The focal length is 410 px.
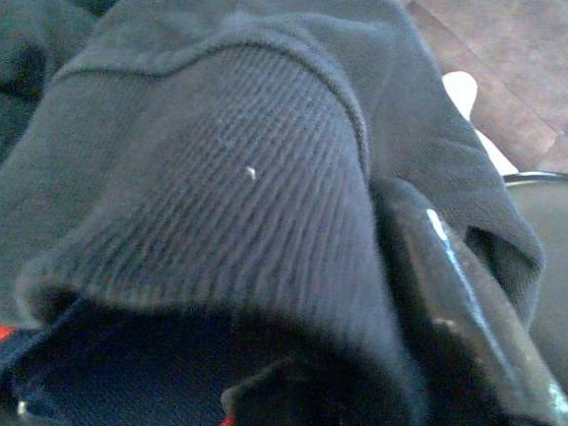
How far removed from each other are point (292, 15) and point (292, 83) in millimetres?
39

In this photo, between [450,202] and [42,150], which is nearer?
[42,150]

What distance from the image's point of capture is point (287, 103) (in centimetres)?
6.1

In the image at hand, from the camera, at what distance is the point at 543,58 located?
726 mm

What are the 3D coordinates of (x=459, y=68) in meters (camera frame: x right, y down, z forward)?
(0.329, -0.271, 0.760)

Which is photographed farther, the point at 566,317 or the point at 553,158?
the point at 553,158

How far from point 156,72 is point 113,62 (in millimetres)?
13

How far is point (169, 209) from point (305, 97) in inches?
1.05

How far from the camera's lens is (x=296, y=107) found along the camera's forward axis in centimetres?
6.1

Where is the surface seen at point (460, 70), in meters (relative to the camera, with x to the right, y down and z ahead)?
(0.330, -0.266, 0.758)

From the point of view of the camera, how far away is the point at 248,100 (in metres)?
0.061

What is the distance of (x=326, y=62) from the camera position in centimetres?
7.0

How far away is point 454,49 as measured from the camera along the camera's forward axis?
0.750m

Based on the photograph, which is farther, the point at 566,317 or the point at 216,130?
the point at 566,317

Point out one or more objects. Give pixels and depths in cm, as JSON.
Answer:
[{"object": "dark knit garment", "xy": [225, 179], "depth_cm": 5.4}]

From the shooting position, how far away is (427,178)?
0.106 meters

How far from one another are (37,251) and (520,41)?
860mm

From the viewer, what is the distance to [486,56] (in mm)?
743
